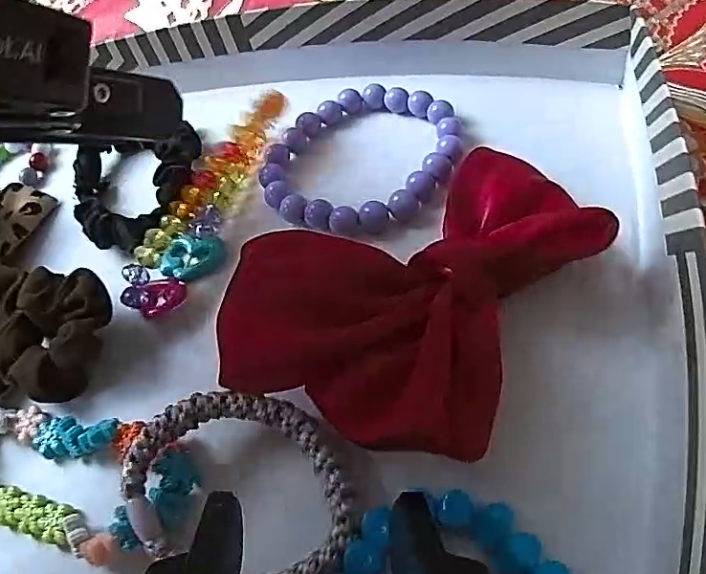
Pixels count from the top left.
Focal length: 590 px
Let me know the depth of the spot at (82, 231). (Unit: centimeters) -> 21.4 cm
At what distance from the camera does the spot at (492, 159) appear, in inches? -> 6.9 in
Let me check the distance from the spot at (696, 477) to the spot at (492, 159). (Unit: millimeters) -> 110 mm
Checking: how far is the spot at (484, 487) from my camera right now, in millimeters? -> 134 mm
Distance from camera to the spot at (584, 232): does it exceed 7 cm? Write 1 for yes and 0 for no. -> 1
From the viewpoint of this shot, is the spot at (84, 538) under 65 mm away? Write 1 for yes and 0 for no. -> 0
